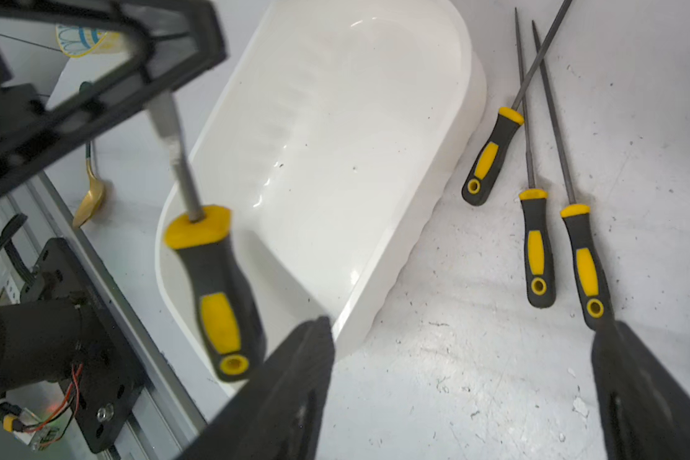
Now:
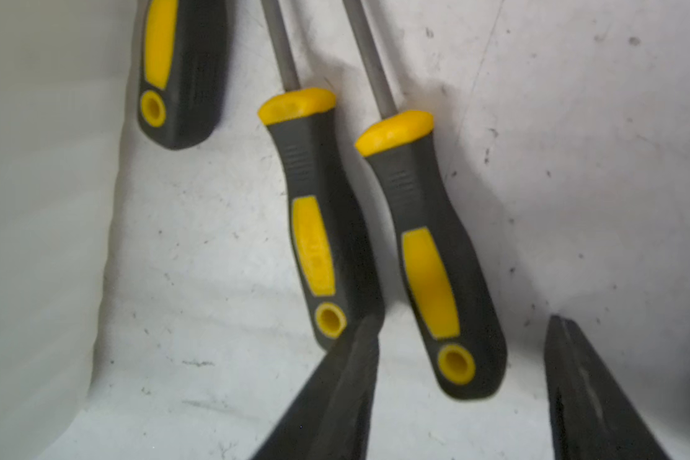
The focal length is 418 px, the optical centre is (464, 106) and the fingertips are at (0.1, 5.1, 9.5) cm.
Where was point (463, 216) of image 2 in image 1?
[598, 252]
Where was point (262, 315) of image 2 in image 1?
[484, 297]
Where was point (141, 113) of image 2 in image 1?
[465, 188]
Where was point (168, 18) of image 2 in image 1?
[492, 153]
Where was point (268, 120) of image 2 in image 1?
[522, 198]
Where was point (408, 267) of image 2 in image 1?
[578, 264]
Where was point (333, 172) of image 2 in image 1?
[544, 225]
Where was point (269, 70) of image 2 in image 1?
[516, 180]
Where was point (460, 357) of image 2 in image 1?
[597, 305]
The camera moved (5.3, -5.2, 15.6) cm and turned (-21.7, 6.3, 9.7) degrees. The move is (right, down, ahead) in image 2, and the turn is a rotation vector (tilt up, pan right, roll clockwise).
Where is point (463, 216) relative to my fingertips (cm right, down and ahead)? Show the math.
Same point in image 1: (598, 252)
Lens distortion: small, but non-square pixels can throw off triangulation
Depth by eye: about 10.0 cm
Right of the camera = (x - centre x) * depth / focal length = (463 - 464) * 10.0 / 418 = 0.0 cm
Down from the camera = (y - centre y) * depth / focal length = (216 - 106) * 10.0 / 418 = 2.6 cm
Offset = (right, down, depth) - fingertips = (0.0, 2.6, 10.0) - (0.1, 5.1, 9.5) = (-0.1, -2.5, 0.5) cm
Would closing now pinch that exact spot? no
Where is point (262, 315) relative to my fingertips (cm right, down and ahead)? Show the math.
Same point in image 1: (484, 297)
Lens distortion: small
Corrected for the turn = (484, 297) rotated by (21.7, -6.3, -9.7) degrees = (454, 126)
Parallax in x = 454 - 262 = 192 px
Pixels from centre = 454 - 464 = -10 px
Depth = (focal length * move right - pixels from centre * move ahead) / parallax = (418 * 5.3 - (-10) * 15.6) / 192 = (2215.4 - (-156)) / 192 = 2371.4 / 192 = 12.4 cm
Right of the camera: about -6.0 cm
Down from the camera: about 5.8 cm
Offset = (right, down, depth) - fingertips = (-6.0, 5.8, 12.4) - (0.1, 5.1, 9.5) = (-6.1, 0.7, 2.9) cm
Would closing now pinch that exact spot? no
